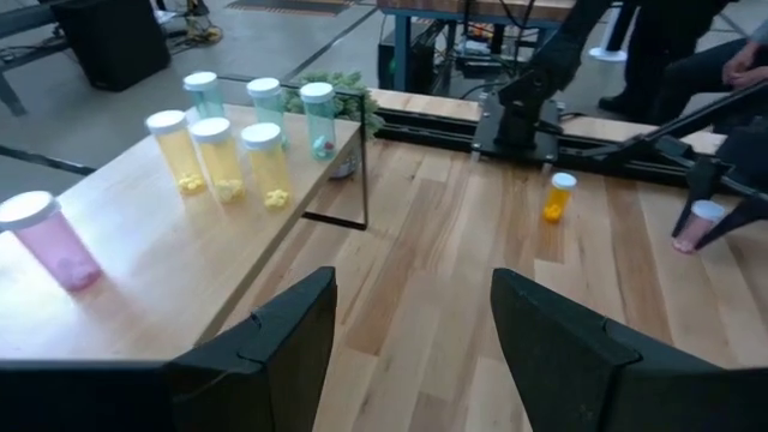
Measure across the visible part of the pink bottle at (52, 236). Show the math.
Actual span ≈ 2.6 cm
Edges: (35, 256), (67, 221)
Apparent span = √((67 − 35)² + (256 − 221)²) = 47 px
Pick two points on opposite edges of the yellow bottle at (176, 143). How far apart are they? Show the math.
Actual span ≈ 6.7 cm
Edges: (161, 112), (201, 191)
Apparent span = √((201 − 161)² + (191 − 112)²) = 89 px
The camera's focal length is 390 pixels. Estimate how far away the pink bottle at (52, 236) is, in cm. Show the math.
Depth = focal length × actual span / apparent span = 390 × 2.6 / 47 = 21.6 cm
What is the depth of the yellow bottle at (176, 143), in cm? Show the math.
Depth = focal length × actual span / apparent span = 390 × 6.7 / 89 = 29.4 cm
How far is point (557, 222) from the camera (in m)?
0.499
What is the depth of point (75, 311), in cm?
23.0
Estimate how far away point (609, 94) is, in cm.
251.0
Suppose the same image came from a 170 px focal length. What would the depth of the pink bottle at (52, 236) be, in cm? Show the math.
Depth = focal length × actual span / apparent span = 170 × 2.6 / 47 = 9.4 cm
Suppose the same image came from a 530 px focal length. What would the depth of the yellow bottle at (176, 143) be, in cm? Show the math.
Depth = focal length × actual span / apparent span = 530 × 6.7 / 89 = 39.9 cm
